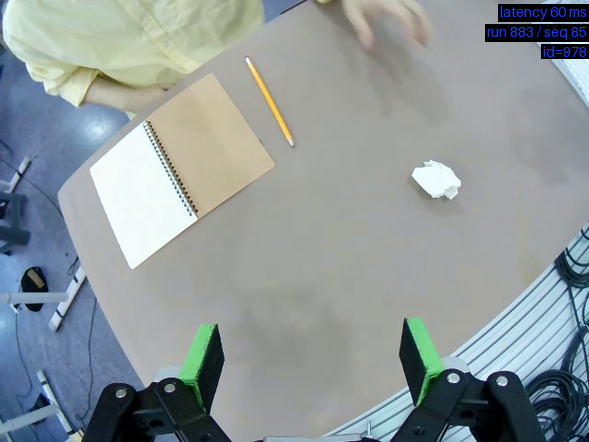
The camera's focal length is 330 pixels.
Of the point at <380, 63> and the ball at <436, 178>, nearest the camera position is the ball at <436, 178>.
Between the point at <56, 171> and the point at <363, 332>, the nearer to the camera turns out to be the point at <363, 332>.
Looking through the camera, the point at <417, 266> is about 42.9 cm away.
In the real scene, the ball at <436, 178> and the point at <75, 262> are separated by 171.8 cm, point to point.
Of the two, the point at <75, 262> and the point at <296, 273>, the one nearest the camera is the point at <296, 273>.
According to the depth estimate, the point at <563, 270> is 49.6 cm from the camera.
